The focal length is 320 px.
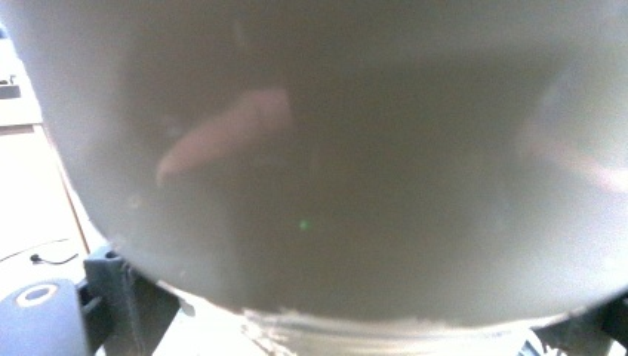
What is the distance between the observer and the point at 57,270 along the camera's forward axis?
4.778ft

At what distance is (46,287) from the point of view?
2.63 inches

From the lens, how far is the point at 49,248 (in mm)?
1590

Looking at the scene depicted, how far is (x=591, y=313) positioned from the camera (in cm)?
7.0

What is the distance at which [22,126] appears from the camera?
1098mm

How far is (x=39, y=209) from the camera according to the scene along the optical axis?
121.1 cm

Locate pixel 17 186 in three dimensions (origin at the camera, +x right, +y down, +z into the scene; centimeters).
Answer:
(-107.6, 2.8, 115.5)

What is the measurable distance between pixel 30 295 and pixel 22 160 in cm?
145.1

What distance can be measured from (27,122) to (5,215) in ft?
1.221

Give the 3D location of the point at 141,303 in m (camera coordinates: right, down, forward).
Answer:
(-0.039, 0.028, 0.072)

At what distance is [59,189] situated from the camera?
3.962ft

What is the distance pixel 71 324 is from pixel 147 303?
1.7cm

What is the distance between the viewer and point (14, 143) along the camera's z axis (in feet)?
3.626

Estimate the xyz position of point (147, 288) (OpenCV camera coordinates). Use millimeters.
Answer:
(-39, 26, 75)

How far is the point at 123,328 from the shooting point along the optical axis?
0.071 m

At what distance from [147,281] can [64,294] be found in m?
0.015
